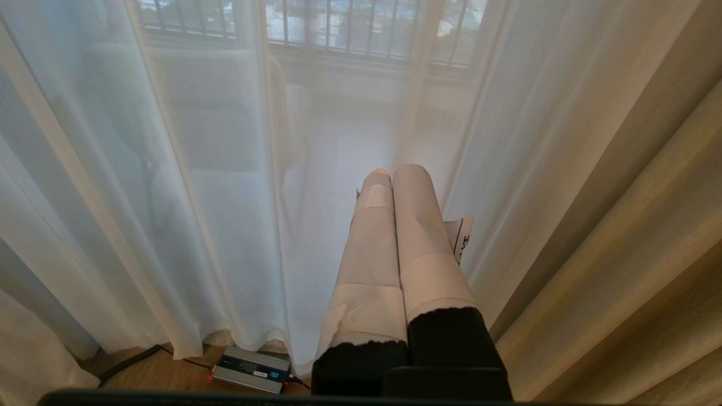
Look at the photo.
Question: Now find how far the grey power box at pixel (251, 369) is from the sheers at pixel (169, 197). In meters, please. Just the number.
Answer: 0.644

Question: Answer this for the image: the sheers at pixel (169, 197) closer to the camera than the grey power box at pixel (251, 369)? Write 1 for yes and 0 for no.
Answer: 1

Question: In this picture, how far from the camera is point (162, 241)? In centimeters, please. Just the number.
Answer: 80.2

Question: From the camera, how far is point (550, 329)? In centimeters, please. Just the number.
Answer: 62.9

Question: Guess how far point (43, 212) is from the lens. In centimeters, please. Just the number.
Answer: 68.5

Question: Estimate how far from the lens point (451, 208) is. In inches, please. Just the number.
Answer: 25.5

